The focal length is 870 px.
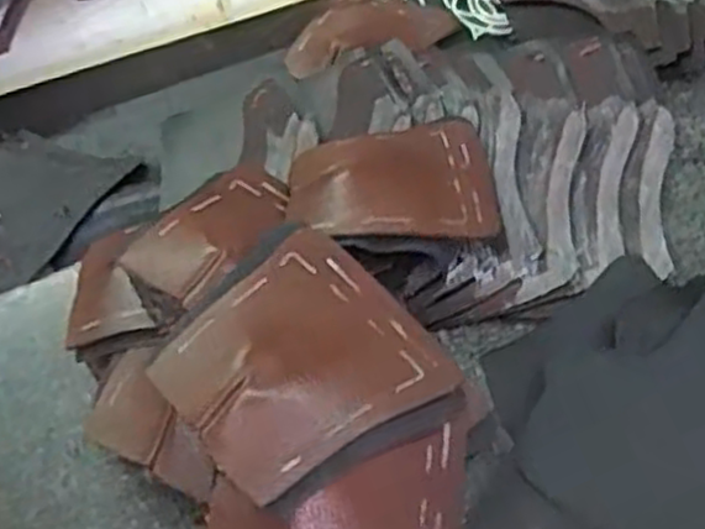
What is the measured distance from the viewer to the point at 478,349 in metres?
0.336

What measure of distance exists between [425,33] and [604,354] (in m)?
0.223

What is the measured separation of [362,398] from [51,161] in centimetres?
24.5

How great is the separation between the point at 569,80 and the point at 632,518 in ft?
0.690

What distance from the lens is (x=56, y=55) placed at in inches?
18.00

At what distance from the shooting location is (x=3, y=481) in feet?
1.083

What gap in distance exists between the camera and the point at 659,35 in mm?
414

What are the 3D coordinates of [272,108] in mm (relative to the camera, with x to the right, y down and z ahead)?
(-37, -73, 410)

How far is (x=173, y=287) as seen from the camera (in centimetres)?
31.4

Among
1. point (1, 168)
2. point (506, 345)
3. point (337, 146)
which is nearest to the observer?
point (506, 345)

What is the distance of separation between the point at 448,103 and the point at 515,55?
0.153 ft

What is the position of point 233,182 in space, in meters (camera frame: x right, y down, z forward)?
(-0.048, -0.034, 0.361)

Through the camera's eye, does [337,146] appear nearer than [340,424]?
No

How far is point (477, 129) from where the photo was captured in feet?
1.273

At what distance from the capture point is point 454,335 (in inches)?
13.30

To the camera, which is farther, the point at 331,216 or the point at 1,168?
the point at 1,168

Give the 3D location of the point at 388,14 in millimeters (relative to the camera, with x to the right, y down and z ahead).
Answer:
(20, -137, 474)

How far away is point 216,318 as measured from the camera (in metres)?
0.294

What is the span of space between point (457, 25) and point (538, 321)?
19.7 cm

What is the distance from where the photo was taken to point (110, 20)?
45.6cm

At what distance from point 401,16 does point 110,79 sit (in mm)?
161

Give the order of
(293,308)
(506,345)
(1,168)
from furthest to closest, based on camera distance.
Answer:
(1,168) > (506,345) > (293,308)
